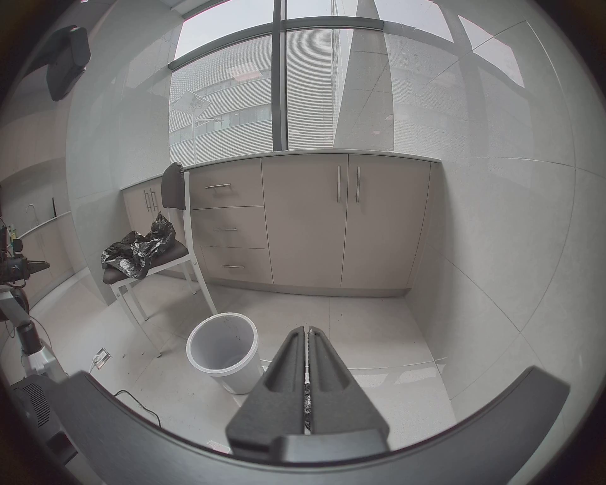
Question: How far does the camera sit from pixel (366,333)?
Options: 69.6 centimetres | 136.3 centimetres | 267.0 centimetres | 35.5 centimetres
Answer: 69.6 centimetres

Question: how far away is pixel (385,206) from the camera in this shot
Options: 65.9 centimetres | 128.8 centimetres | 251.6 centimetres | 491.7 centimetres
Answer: 65.9 centimetres

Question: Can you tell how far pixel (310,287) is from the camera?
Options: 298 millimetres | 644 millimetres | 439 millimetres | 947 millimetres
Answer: 947 millimetres

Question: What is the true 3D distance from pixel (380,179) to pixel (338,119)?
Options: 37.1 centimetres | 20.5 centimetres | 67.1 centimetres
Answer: 67.1 centimetres

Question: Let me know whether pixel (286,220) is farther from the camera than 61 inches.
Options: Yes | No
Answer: No

